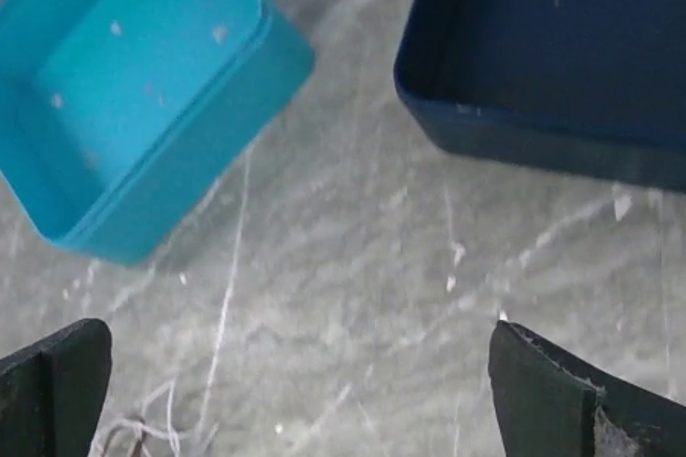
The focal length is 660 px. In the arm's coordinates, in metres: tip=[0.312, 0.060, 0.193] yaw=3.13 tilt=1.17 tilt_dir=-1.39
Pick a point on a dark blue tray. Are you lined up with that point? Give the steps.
Dark blue tray: at (659, 37)
Spot straight below the gripper: (473, 386)
Gap right in the image: about 0.098 m
Gap up in the image: about 0.158 m
Image right, in the arm's axes = (cos(yaw), sin(yaw)) = (cos(3.13), sin(3.13)) = (-1.000, 0.012)
Image up, in the arm's axes = (-sin(yaw), cos(yaw)) = (-0.012, -1.000)
Move = gap right * image right + gap up * image up = 0.098 * (-1.000, 0.012) + 0.158 * (-0.012, -1.000) = (-0.100, -0.157) m
Goal = tip + move = (0.312, 0.060) + (-0.100, -0.157) = (0.212, -0.097) m
Distance to move = sqrt((-0.100)^2 + (-0.157)^2) = 0.186 m
Lined up (within 0.02 m)? 0.186 >= 0.02, so no
